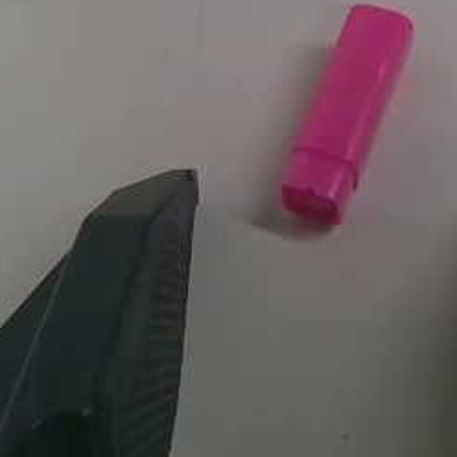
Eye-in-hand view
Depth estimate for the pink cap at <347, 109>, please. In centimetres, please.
It's about 9.8cm away.

